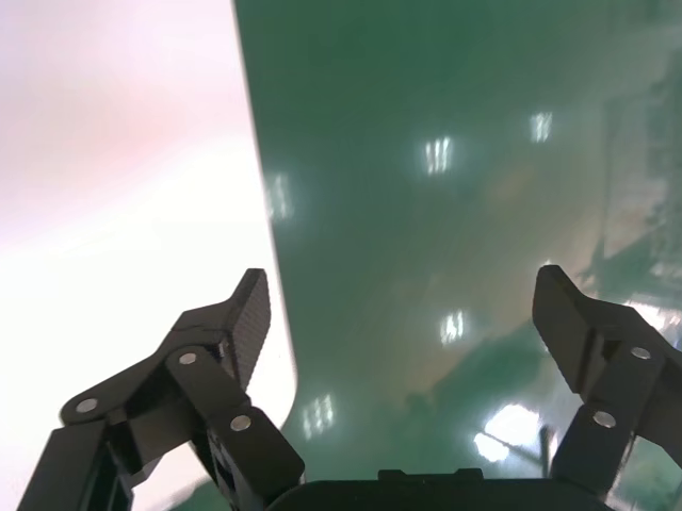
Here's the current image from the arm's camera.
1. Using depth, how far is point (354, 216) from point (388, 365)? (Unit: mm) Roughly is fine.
Looks like 162 mm.
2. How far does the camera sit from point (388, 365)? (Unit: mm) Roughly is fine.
Maybe 469 mm.
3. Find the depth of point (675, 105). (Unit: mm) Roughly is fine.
It's 857 mm away.
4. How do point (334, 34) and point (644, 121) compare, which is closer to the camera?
The nearer one is point (334, 34).
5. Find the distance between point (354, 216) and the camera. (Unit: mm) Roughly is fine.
I'd estimate 410 mm.
